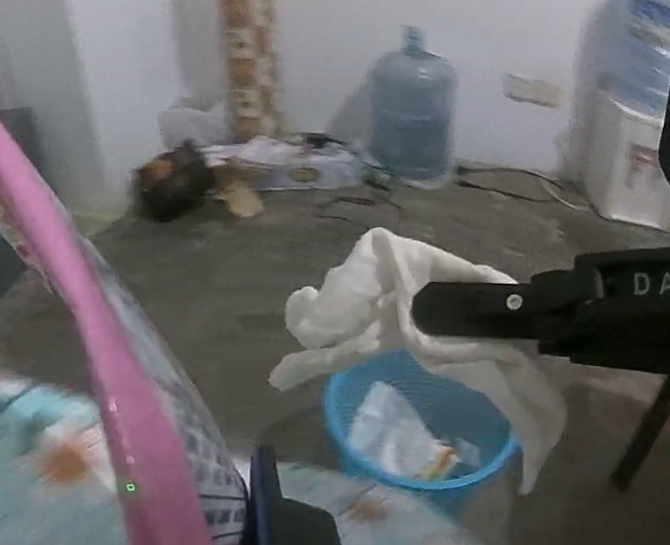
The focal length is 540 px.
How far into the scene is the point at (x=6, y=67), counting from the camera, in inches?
The z-distance from the camera to the point at (x=6, y=67) is 50.5 inches.
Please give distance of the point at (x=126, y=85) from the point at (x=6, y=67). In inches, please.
As the crow flies, the point at (x=126, y=85) to the point at (x=6, y=67) is 14.9 inches.
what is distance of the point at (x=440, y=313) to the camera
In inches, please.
Seen from the camera, the point at (x=440, y=313) lies at a depth of 7.7 inches.
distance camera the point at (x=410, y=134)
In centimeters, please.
The point at (x=410, y=134) appears at a camera distance of 158.3 centimeters.
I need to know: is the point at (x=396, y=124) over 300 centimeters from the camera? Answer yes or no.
No.
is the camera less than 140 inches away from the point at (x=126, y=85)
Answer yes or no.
Yes.
